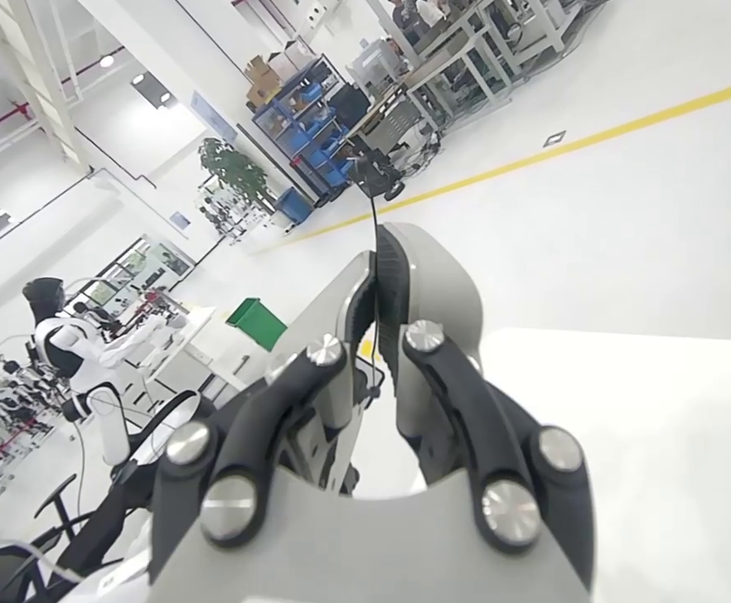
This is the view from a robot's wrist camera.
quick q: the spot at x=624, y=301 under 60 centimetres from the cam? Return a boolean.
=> False
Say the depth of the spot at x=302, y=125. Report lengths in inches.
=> Maybe 193.5 inches.
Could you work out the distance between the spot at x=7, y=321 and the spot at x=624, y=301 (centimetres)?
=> Somewhere around 912.1 centimetres.
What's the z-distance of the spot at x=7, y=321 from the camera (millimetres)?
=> Somewhere near 6826 millimetres.
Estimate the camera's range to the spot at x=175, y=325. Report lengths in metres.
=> That's 2.685 metres.
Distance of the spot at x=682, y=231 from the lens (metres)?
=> It's 1.204 metres away.
